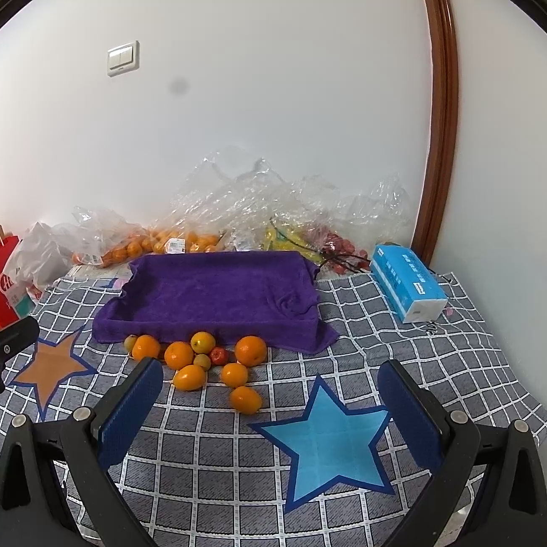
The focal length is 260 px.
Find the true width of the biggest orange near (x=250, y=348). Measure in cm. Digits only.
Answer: 4.1
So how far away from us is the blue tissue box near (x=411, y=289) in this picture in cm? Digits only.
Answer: 37.4
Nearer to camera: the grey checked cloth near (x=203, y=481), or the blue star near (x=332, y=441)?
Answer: grey checked cloth
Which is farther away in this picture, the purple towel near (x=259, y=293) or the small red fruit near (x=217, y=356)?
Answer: purple towel
